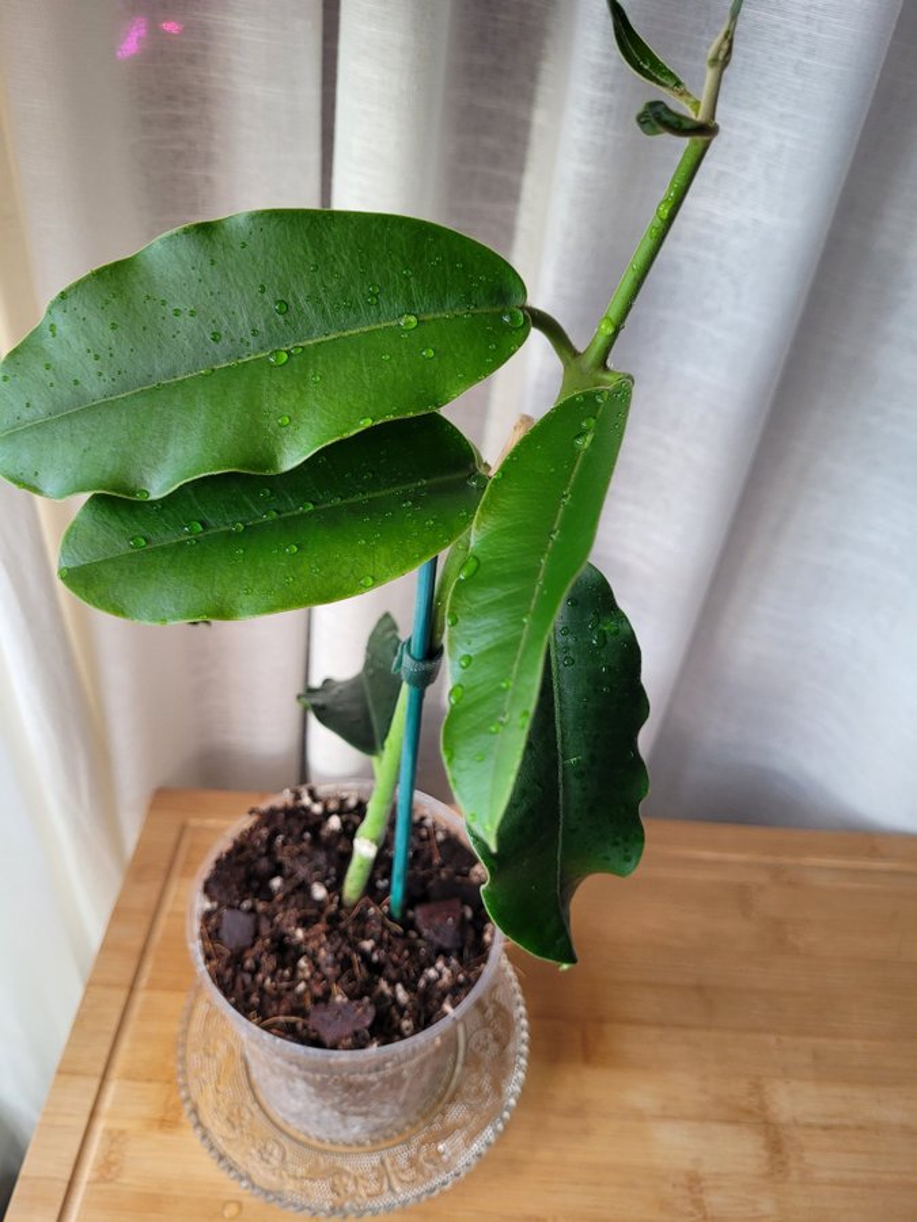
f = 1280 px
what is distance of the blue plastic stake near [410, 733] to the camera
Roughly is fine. Depth: 48 cm.
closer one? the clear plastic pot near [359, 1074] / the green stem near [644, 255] The green stem, it seems.
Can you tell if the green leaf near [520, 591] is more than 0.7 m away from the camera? no
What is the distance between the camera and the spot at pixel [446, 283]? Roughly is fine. Close to 39 cm.
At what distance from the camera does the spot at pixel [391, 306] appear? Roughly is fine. Around 39 cm.
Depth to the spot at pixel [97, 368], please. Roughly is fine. It's 38 cm away.
